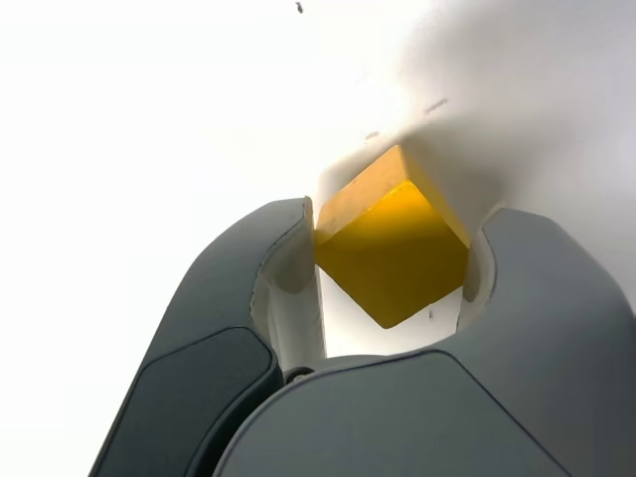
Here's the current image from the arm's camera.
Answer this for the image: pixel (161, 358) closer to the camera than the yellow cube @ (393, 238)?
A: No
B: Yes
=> B
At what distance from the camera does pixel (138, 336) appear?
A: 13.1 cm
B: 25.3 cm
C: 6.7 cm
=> B
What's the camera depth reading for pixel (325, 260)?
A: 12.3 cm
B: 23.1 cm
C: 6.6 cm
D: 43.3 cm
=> A
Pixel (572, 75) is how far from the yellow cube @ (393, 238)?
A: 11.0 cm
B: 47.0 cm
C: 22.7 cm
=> A
